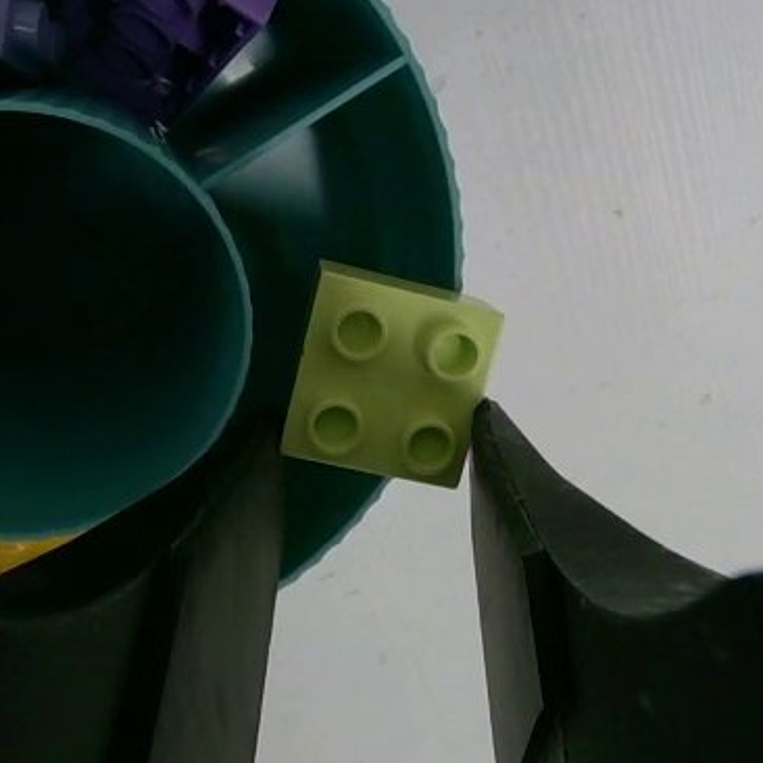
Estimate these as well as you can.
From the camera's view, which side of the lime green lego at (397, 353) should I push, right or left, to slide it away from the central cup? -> left
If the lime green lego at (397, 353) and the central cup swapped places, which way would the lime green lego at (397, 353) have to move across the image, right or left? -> left
